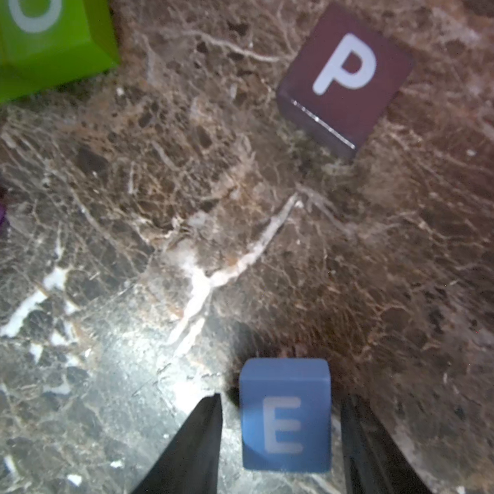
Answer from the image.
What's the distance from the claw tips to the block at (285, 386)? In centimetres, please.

1.4cm

